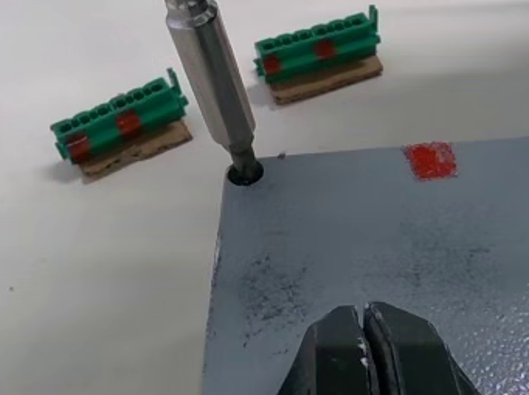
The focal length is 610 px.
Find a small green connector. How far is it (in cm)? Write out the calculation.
Position in the image: (286, 56)
Endpoints: (256, 66), (377, 28)
Size in the image = sqrt((377 - 256)^2 + (66 - 28)^2) = 127 px
Actual size ≈ 4.9 cm
Distance = focal length * actual size / size in the image = 610 * 4.9 / 127 = 23.5 cm
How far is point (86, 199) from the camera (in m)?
0.222
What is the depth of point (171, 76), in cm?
23.8
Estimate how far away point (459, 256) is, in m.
0.115
